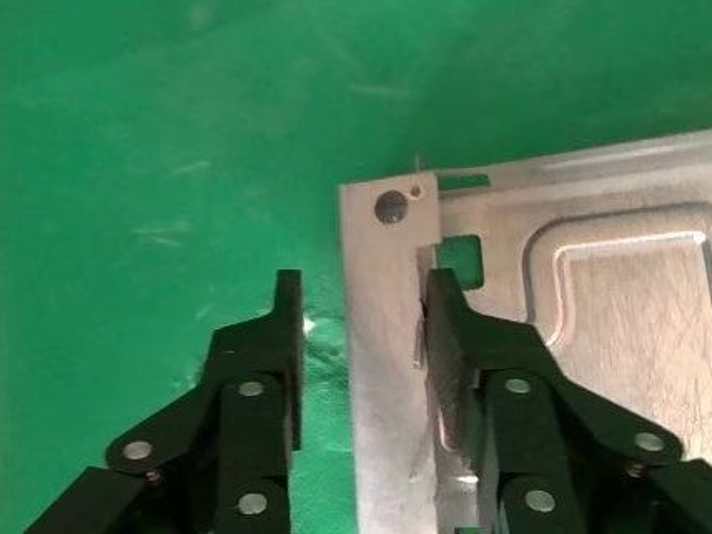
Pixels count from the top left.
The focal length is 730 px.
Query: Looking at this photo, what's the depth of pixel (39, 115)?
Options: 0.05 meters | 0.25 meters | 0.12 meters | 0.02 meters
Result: 0.25 meters
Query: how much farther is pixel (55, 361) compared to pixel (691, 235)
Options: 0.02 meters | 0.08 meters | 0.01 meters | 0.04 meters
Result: 0.04 meters
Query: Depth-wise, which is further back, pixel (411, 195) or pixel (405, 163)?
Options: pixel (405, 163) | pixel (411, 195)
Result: pixel (405, 163)
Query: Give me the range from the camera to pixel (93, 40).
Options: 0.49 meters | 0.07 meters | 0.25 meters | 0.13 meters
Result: 0.25 meters
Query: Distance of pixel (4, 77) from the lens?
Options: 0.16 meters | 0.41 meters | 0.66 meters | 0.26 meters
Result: 0.26 meters
